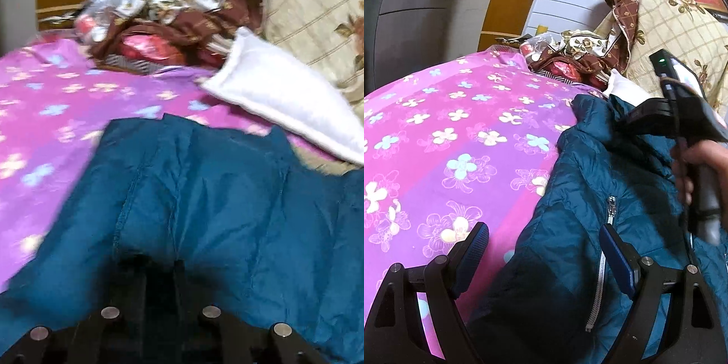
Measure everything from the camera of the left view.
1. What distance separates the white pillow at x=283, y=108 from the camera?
around 37.9 cm
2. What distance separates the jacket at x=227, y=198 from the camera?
around 15.9 cm
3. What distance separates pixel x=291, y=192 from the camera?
around 18.3 cm
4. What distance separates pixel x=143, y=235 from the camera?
around 13.6 cm
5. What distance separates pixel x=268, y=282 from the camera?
around 12.6 cm
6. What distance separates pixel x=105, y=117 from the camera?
around 32.6 cm
